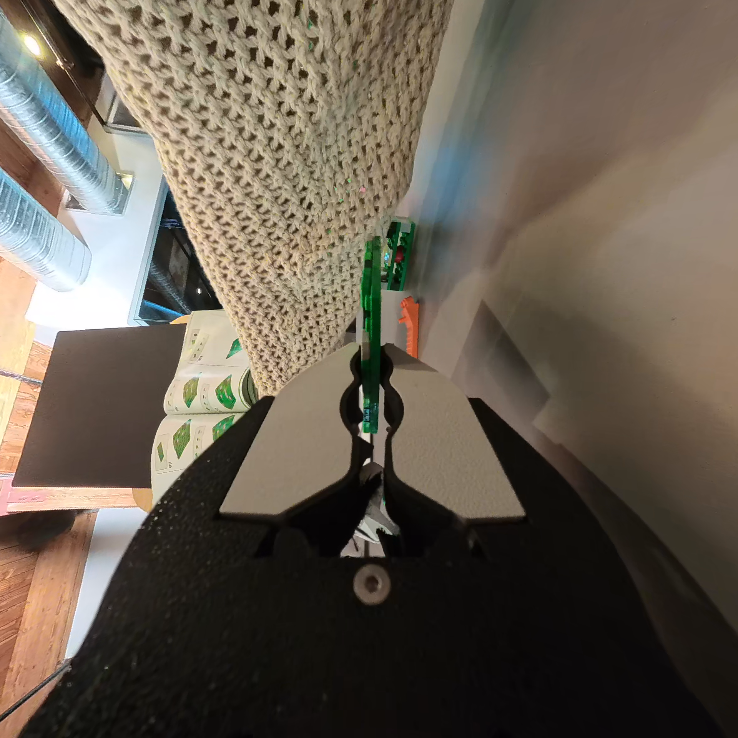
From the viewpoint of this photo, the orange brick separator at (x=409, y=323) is 26.1 cm away.
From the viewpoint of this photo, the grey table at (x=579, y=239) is 9.8 cm away.
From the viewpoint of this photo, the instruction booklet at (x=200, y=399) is 48.3 cm away.
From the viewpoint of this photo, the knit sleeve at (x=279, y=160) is 11.7 cm away.
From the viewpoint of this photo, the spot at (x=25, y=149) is 270.4 cm away.
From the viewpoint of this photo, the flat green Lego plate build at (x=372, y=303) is 9.7 cm away.
